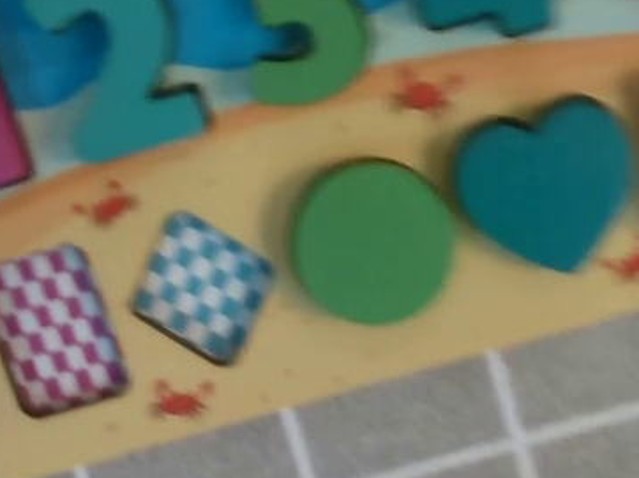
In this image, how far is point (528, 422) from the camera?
0.245 m

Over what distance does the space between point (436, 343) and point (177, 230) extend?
0.206ft

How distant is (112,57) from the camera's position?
8.67 inches

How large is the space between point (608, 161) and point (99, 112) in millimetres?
105

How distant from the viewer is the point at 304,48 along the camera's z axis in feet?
0.735

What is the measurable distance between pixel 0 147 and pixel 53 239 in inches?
0.90

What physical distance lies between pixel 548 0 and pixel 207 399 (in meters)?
0.114

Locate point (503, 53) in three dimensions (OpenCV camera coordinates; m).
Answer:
(0.039, -0.039, 0.225)

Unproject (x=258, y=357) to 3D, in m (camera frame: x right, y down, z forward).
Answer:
(-0.014, 0.027, 0.245)

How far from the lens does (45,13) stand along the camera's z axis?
0.719 ft

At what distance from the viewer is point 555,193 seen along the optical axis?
0.731 ft

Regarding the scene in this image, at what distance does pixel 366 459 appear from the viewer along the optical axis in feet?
0.805

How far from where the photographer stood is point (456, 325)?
0.790ft

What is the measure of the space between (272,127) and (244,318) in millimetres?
42

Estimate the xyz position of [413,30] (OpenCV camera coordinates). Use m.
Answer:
(0.020, -0.044, 0.224)

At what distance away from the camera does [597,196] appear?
0.222 meters

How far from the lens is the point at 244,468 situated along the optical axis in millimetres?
245

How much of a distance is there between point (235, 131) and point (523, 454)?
0.098m
